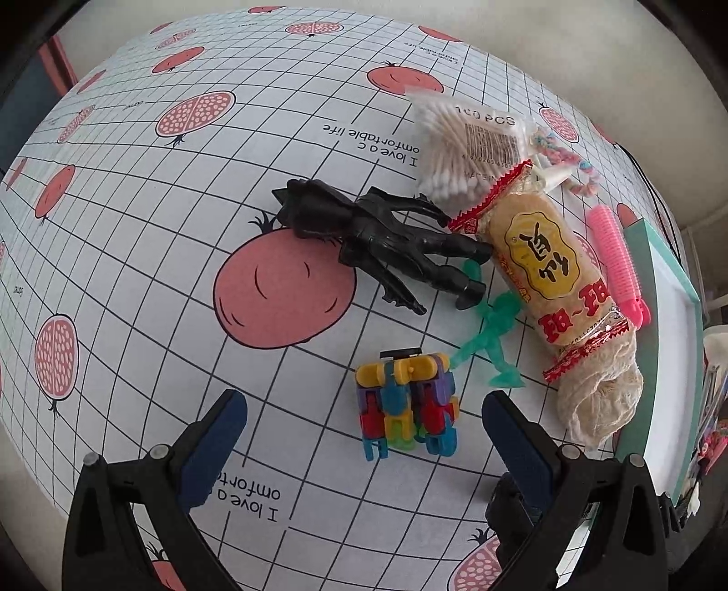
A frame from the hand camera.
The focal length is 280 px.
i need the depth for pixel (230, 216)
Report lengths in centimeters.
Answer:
13.6
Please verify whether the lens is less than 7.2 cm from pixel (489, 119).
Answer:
no
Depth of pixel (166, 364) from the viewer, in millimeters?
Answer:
115
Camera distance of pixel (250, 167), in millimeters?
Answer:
145
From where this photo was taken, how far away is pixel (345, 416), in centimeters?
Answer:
12.2
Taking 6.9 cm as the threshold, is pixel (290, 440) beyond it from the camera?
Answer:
yes
